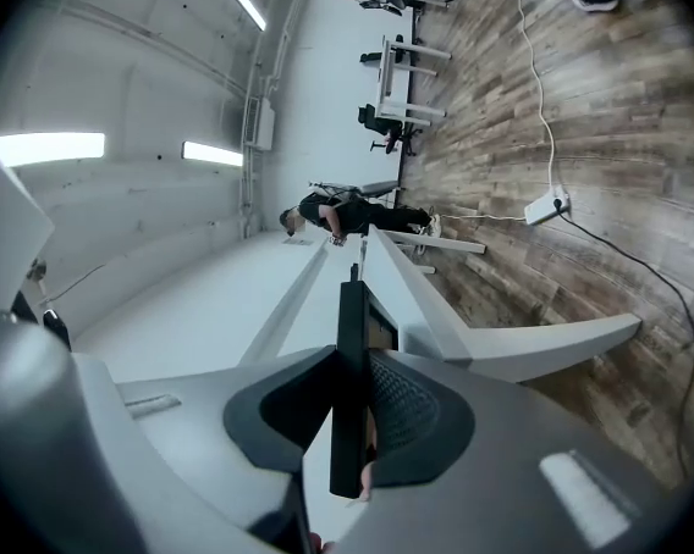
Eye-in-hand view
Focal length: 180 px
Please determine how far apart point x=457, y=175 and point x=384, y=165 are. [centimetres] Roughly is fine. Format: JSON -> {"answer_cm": 236}
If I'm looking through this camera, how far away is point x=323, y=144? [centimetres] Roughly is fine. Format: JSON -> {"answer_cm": 314}
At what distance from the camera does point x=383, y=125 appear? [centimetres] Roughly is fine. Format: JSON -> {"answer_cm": 243}
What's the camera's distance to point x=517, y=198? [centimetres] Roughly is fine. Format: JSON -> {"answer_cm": 68}
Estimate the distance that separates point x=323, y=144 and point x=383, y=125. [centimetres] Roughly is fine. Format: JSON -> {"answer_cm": 129}
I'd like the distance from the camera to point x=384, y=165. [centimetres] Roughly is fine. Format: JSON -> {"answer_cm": 320}
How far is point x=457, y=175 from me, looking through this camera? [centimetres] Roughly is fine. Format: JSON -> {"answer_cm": 126}
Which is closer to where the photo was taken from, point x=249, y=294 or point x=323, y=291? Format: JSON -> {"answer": "point x=249, y=294"}
